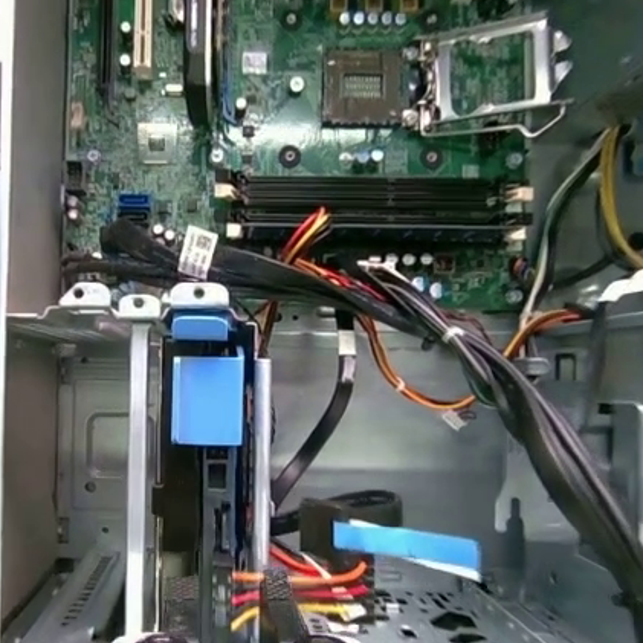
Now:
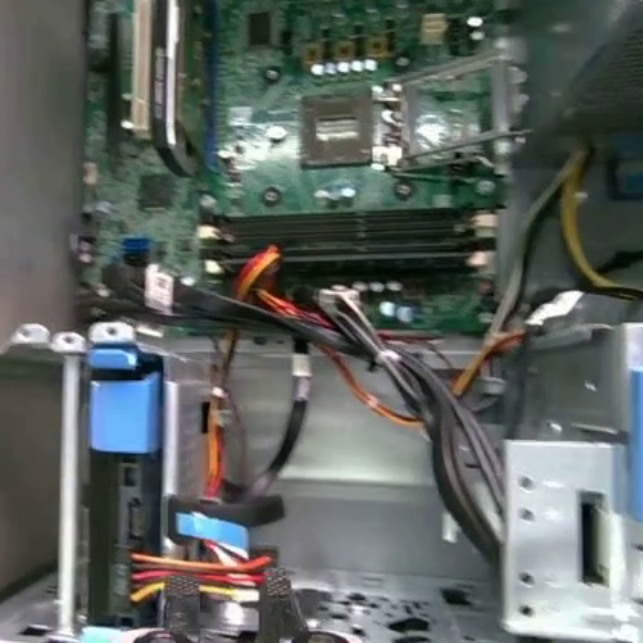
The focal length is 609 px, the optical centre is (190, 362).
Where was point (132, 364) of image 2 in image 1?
[226, 334]
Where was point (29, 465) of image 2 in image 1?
[23, 462]
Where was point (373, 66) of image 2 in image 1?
[402, 20]
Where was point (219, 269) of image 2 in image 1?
[239, 233]
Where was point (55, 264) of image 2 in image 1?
[42, 220]
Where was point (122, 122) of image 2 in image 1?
[118, 58]
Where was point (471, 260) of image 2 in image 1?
[511, 234]
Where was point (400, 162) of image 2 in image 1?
[430, 127]
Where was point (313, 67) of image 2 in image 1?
[341, 16]
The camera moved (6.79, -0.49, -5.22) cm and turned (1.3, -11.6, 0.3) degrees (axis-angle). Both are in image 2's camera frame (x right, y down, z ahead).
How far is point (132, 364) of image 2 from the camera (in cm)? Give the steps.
Same point in image 1: (226, 334)
Lens distortion: small
Corrected for the turn = (226, 334) rotated by (-1.3, 11.6, -0.3) degrees = (353, 347)
Disparity in x = 353 - 132 = 221 px
Pixels from centre = 353 - 190 = 163 px
Depth = (focal length * move right - pixels from centre * move ahead) / disparity = (609 * 6.79 - 163 * (-5.22)) / 221 = (4135.11 - (-850.86)) / 221 = 4985.97 / 221 = 22.6 cm
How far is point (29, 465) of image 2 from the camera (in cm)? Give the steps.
Same point in image 1: (23, 462)
Lens distortion: small
Corrected for the turn = (23, 462) rotated by (-1.3, 11.6, -0.3) degrees = (150, 473)
Disparity in x = 150 - 29 = 121 px
Pixels from centre = 150 - 190 = -40 px
Depth = (focal length * move right - pixels from centre * move ahead) / disparity = (609 * 6.79 - (-40) * (-5.22)) / 121 = (4135.11 - 208.8) / 121 = 3926.31 / 121 = 32.4 cm
